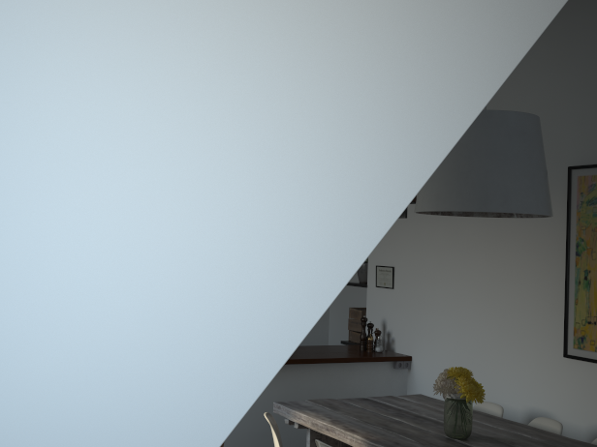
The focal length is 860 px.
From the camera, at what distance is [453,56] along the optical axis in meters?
1.39

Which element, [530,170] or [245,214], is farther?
[530,170]

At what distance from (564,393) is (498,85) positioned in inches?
173

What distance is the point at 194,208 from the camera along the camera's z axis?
1171 mm

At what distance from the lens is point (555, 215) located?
5.56 m

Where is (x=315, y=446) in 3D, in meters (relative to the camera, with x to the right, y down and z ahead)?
(0.10, 1.34, 5.18)

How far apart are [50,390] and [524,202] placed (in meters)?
3.48

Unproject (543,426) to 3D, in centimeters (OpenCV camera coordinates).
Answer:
(142, 118, 511)

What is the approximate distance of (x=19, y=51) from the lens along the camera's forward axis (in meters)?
1.06

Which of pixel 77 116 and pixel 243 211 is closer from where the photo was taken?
pixel 77 116

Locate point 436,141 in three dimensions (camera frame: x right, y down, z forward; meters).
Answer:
(0.22, -0.13, 1.37)

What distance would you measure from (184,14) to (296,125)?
8.8 inches

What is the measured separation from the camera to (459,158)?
431cm

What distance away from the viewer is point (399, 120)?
4.38 feet

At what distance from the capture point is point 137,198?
1131 mm

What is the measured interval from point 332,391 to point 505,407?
1.30 m

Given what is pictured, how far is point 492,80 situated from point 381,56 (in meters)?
0.22

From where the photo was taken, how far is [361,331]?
24.9ft

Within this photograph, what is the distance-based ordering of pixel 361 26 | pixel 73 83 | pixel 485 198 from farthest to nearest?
1. pixel 485 198
2. pixel 361 26
3. pixel 73 83

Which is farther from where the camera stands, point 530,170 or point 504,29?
point 530,170

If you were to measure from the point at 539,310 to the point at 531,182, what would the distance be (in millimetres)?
1608

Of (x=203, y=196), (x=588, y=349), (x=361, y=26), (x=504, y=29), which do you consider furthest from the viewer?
(x=588, y=349)

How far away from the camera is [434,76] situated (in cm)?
137
